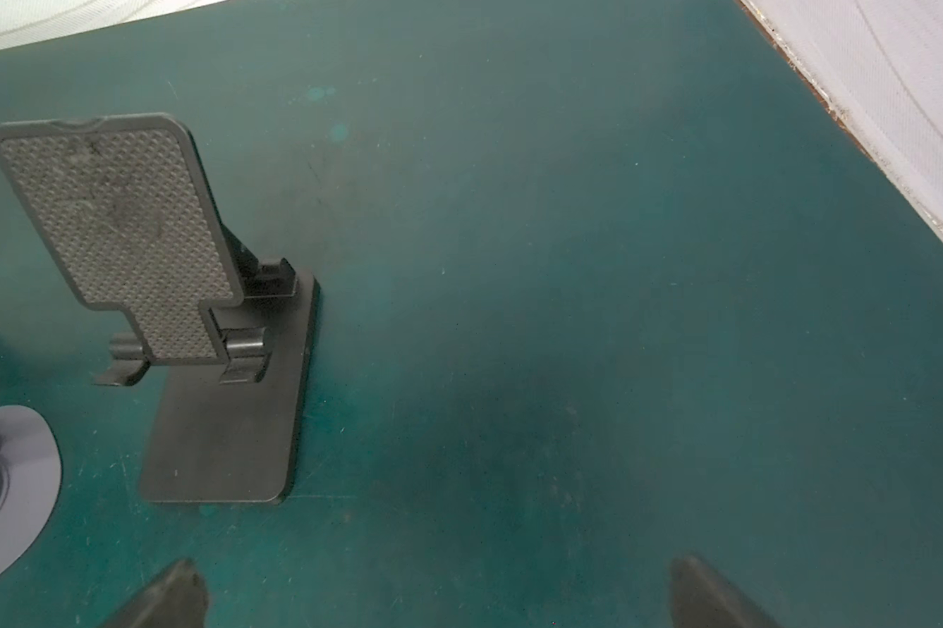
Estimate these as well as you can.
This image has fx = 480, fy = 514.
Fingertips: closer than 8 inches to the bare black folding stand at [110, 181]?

yes

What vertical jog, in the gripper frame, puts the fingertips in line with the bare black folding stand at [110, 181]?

up: 2.1 inches

